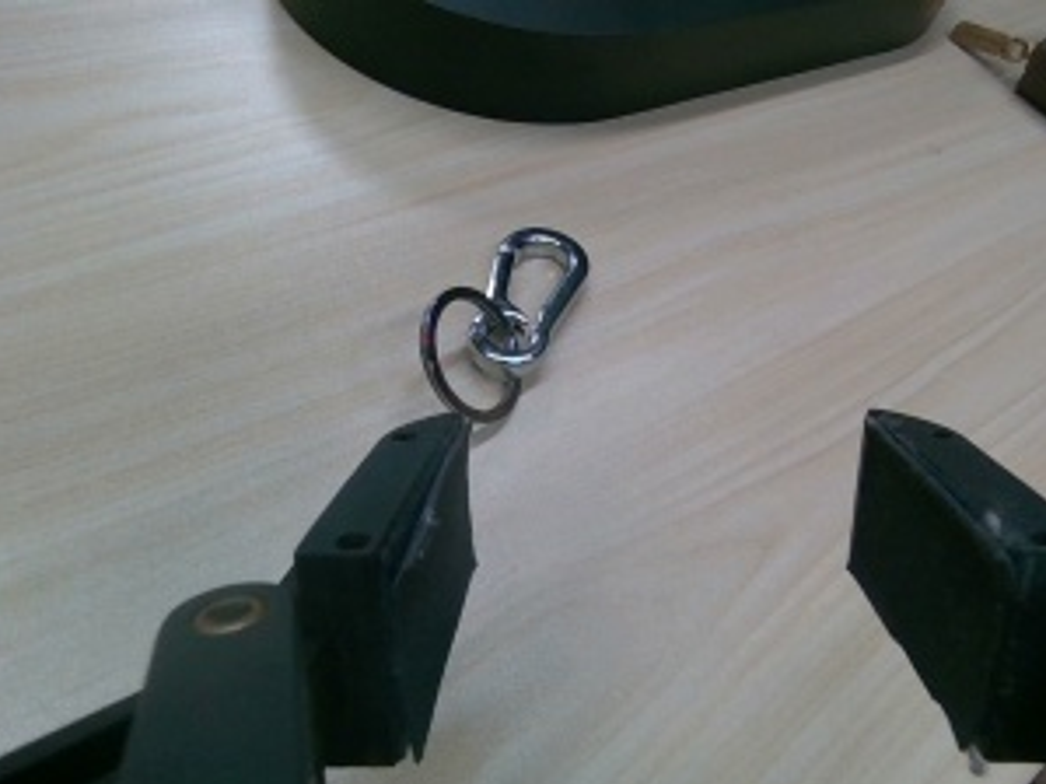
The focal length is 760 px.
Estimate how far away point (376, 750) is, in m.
0.07
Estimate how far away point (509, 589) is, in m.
0.15
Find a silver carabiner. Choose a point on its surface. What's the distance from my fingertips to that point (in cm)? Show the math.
Where the fingertips would meet: pixel (656, 470), depth ≈ 11.4 cm
Silver carabiner: pixel (512, 348), depth ≈ 17.8 cm
Forward = object depth - fingertip depth = 17.8 - 11.4 = 6.4 cm
Right of the fingertips ≈ -2.8 cm
Down from the fingertips ≈ -2.4 cm
Straight-line distance = √(forward² + right² + down²) = √(6.4² + (-2.8)² + (-2.4)²) = 7.4 cm
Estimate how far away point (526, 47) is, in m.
0.20
